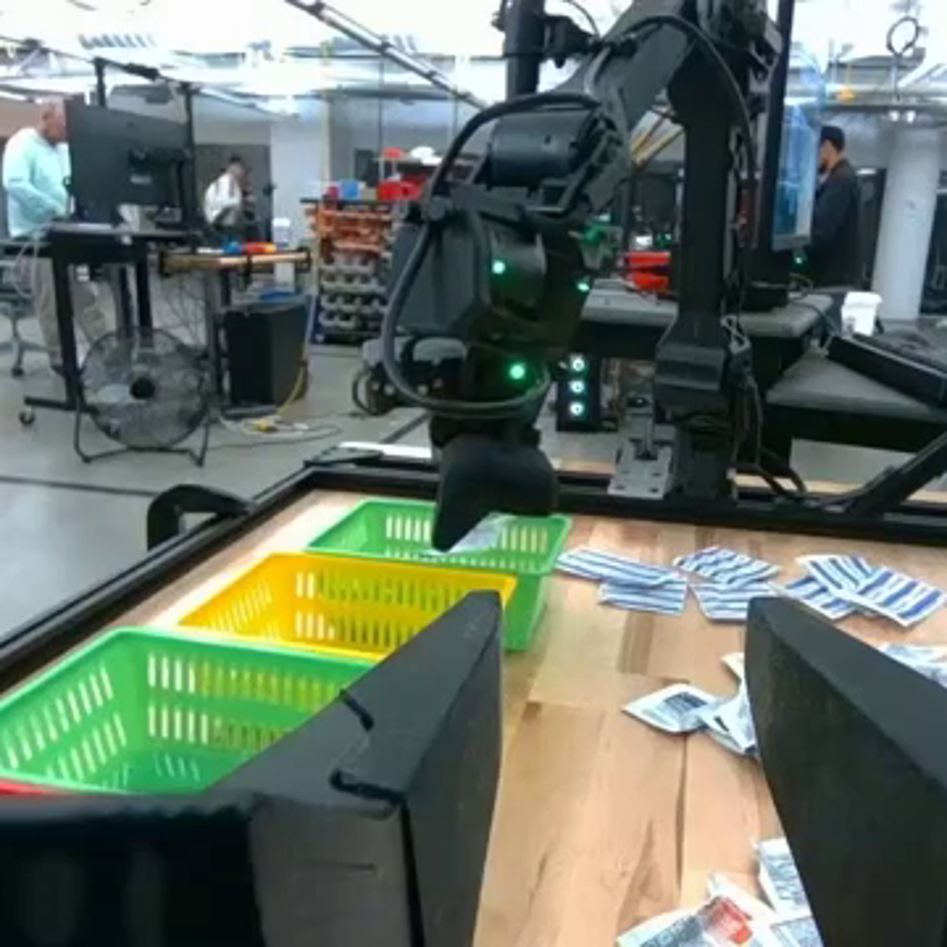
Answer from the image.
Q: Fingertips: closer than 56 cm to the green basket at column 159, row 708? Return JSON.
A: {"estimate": true}
